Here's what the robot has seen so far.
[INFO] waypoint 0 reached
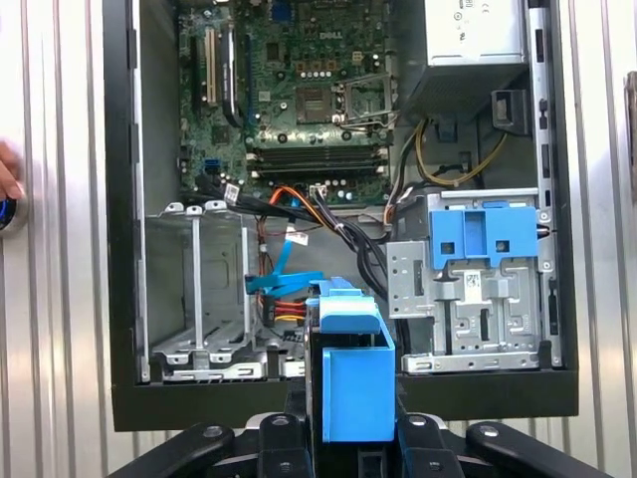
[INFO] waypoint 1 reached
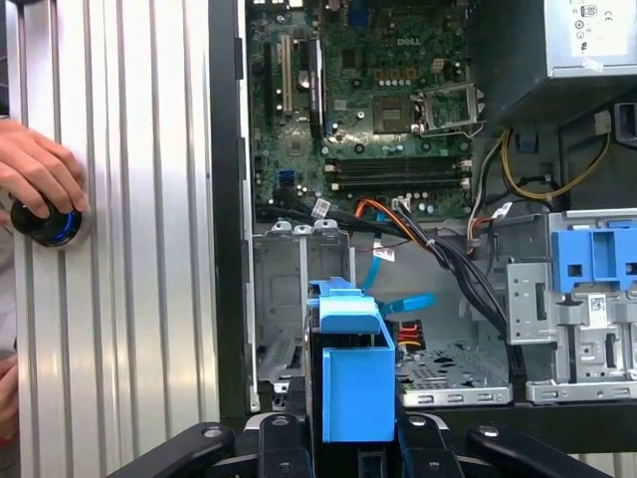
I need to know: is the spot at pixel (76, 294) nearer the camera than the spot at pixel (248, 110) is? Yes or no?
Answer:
No.
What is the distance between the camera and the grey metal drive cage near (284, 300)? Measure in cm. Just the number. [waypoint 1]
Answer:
45.6
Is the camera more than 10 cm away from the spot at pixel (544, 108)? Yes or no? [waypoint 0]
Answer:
Yes.
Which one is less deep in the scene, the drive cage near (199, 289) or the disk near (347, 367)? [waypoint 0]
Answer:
disk
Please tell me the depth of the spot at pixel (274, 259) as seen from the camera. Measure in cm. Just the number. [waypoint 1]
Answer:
45.6
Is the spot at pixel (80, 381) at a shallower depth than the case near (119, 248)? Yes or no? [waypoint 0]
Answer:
No.
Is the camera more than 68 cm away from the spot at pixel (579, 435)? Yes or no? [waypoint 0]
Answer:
No.
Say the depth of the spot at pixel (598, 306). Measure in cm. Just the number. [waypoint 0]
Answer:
47.2
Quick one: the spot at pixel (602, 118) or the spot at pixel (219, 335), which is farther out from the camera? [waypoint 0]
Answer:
spot at pixel (602, 118)
